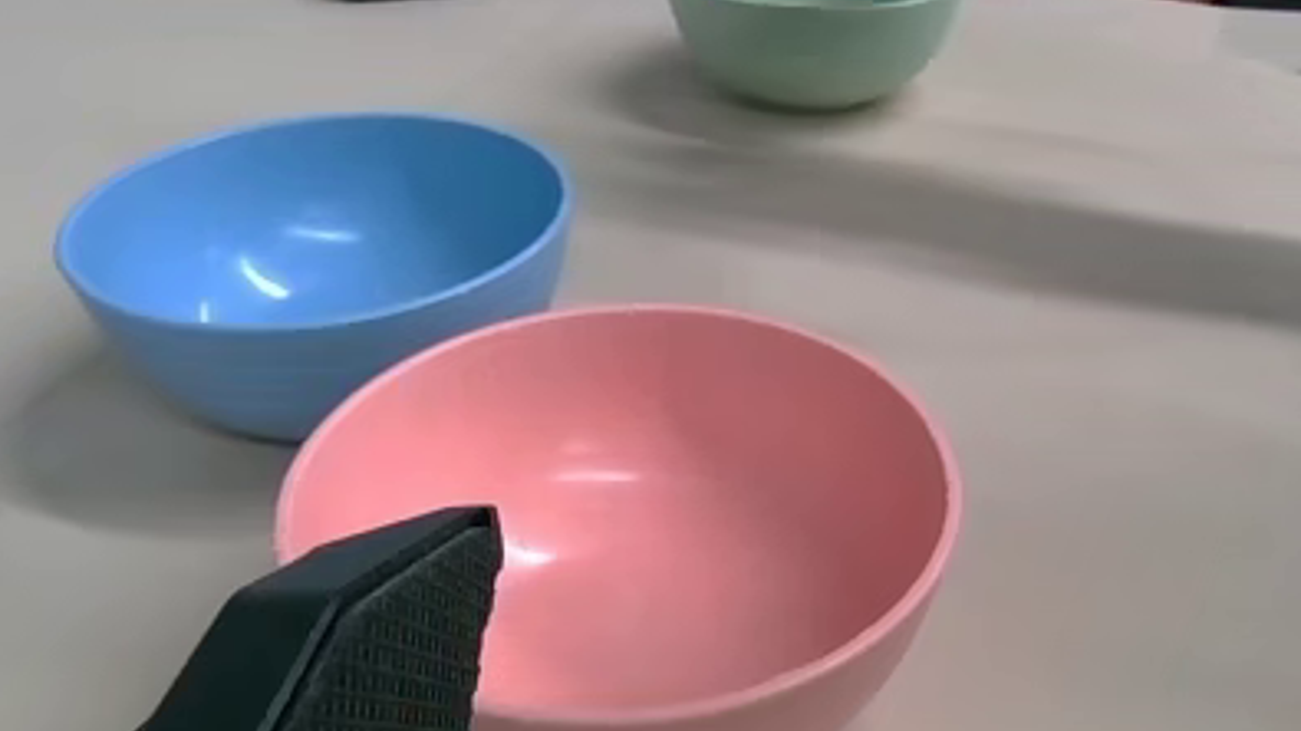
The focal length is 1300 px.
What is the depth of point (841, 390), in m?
0.297
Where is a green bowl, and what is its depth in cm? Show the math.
Position in the image: (815, 14)
Edges: (669, 8), (951, 30)
Size in the image = sqrt((951 - 669)**2 + (30 - 8)**2) = 283 px
Physical size ~ 11.8 cm
Distance = focal length * physical size / size in the image = 1300 * 11.8 / 283 = 54.2 cm
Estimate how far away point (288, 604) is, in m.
0.076
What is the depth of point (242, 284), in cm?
38.8
